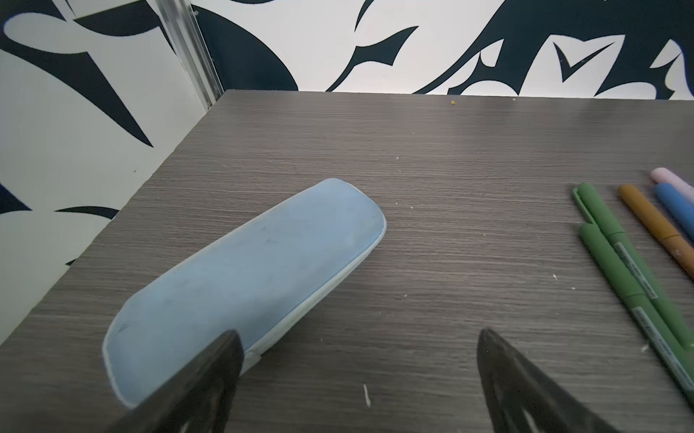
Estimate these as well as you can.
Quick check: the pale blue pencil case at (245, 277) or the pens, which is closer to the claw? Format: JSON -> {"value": "pale blue pencil case"}
